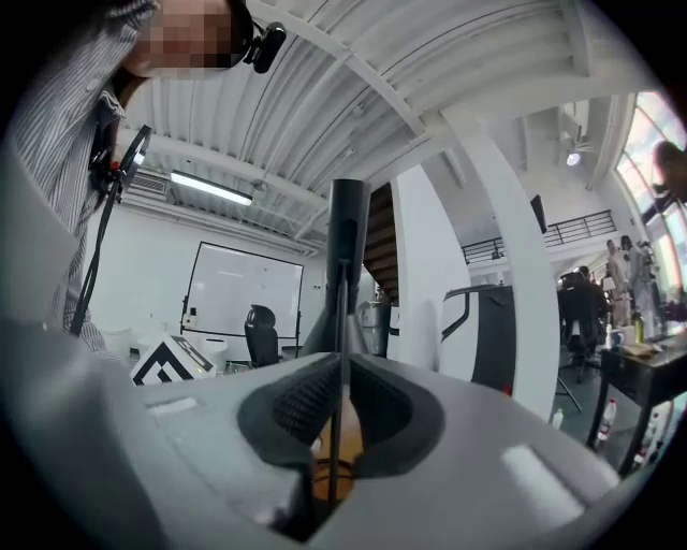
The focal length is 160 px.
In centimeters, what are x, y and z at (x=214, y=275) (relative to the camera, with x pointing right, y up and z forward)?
(-133.5, -1.0, 140.5)

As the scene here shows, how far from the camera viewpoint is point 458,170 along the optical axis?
451.1 centimetres

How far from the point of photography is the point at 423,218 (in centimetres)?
188.8

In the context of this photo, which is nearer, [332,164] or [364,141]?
[364,141]

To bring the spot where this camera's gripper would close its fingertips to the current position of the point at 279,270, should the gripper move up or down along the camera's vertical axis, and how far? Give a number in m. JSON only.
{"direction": "up", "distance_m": 0.105}

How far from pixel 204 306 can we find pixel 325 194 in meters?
2.220

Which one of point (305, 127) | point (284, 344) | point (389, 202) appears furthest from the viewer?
point (284, 344)

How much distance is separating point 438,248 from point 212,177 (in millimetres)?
3568

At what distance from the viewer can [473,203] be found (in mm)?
4900

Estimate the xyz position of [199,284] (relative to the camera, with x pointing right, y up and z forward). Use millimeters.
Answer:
(-1441, -95, 1293)

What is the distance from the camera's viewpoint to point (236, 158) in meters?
1.625

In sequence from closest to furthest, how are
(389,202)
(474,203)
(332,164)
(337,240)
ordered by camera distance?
1. (337,240)
2. (332,164)
3. (389,202)
4. (474,203)

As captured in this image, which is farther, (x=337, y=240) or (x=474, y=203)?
(x=474, y=203)

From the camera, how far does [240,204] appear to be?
2.587 m

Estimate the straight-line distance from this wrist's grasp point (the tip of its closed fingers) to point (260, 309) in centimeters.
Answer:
125.4

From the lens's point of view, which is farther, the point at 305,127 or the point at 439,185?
the point at 439,185

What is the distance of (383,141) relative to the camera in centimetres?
148.0

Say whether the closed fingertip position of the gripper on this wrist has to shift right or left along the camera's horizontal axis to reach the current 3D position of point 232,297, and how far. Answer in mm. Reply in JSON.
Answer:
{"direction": "left", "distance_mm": 1151}

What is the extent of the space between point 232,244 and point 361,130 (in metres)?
3.027

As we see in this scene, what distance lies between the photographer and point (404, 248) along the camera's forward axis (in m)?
1.407

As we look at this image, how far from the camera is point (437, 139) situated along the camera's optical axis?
1.117 meters

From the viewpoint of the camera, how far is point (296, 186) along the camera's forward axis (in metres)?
2.171

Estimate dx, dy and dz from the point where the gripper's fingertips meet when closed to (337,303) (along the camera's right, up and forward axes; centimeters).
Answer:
(0.0, 2.1, 7.0)

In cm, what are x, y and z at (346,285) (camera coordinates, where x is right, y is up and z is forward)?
(0.2, -1.2, 17.4)

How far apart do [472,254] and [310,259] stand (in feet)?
20.927

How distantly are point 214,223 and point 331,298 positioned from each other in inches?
134.31

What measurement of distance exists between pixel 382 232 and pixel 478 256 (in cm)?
561.2
